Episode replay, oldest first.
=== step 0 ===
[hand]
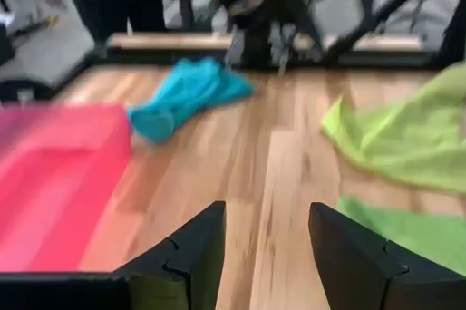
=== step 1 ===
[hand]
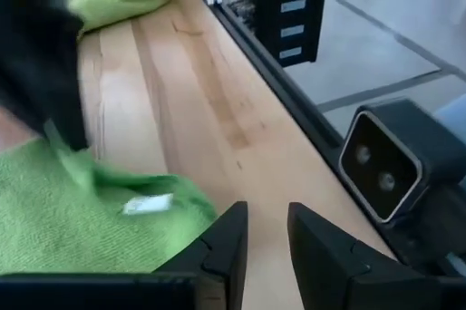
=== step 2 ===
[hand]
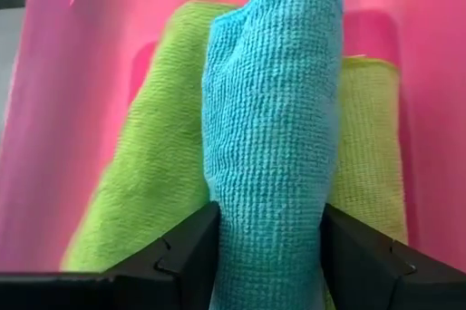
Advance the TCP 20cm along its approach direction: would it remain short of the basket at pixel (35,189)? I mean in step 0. Yes
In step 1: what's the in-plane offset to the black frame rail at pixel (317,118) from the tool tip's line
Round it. Right: 4cm and up: 1cm
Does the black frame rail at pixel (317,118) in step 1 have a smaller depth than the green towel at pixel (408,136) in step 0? Yes
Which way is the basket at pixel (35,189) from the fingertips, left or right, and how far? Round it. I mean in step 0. Left: 28cm
